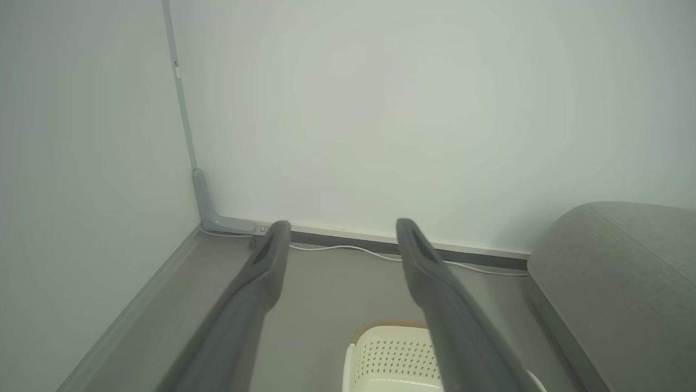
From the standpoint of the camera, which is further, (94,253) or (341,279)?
(341,279)

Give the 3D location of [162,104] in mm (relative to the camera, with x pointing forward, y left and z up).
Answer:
(573, 423, 229)

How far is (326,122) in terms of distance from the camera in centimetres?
67.6

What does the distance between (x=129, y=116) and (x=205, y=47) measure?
0.239 metres

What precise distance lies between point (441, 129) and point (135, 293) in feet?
2.657

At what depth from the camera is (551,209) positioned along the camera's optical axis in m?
0.770

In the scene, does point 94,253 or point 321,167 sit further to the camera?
point 321,167

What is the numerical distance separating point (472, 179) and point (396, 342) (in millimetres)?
480

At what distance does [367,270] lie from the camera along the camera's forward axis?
80.2 cm

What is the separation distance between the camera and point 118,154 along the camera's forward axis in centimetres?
47.7

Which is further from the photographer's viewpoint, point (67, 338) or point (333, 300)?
point (333, 300)

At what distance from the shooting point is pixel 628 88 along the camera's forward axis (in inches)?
22.86

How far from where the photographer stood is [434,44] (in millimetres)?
570

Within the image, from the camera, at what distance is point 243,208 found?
83.7cm

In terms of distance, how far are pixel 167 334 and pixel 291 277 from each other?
31.3 cm

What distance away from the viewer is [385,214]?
816mm

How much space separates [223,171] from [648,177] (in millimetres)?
1199

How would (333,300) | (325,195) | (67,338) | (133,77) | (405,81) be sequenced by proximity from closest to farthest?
(67,338)
(133,77)
(405,81)
(333,300)
(325,195)

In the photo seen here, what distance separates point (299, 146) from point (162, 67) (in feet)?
1.129

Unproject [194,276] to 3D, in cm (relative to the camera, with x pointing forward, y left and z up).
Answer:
(71.7, 43.1, -19.0)

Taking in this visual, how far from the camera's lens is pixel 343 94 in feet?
2.091

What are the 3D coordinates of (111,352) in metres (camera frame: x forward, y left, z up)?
(0.516, 0.501, -0.303)

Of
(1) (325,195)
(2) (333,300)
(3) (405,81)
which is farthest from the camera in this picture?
(1) (325,195)
